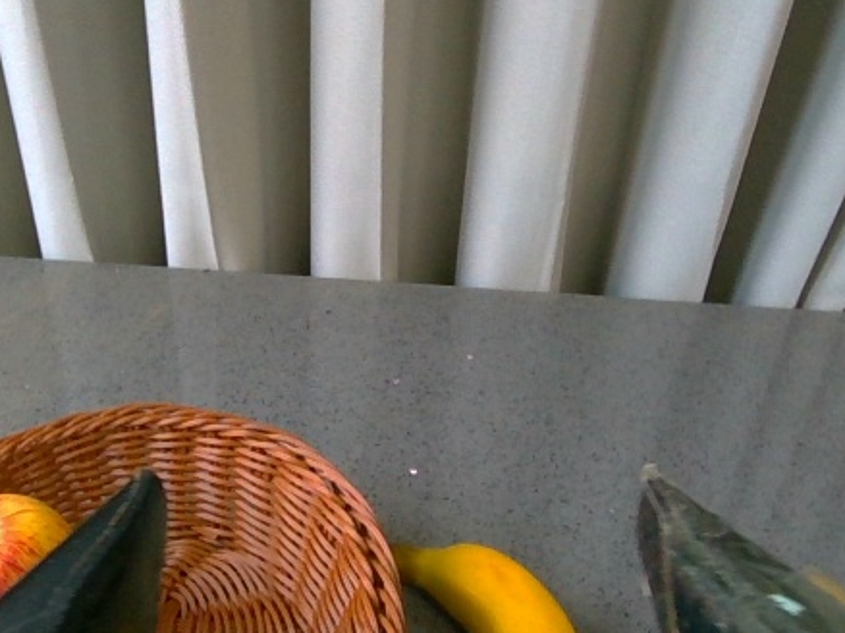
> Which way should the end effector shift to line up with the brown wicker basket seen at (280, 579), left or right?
Hmm, left.
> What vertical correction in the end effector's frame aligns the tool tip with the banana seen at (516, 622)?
The up/down offset of the banana seen at (516, 622) from the tool axis, in the tool frame, is 20.7 cm down.
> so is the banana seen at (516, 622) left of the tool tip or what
no
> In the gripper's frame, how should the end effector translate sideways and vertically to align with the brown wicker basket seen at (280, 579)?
It's 3.0 cm to the left and 21.7 cm down.
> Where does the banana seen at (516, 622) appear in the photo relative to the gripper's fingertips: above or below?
In the photo, the banana seen at (516, 622) is below the gripper's fingertips.
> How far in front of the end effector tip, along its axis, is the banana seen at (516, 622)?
About 15.1 cm, forward only.
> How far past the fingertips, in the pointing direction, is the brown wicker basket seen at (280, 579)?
18.4 cm.
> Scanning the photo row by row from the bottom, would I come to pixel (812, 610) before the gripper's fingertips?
Yes.
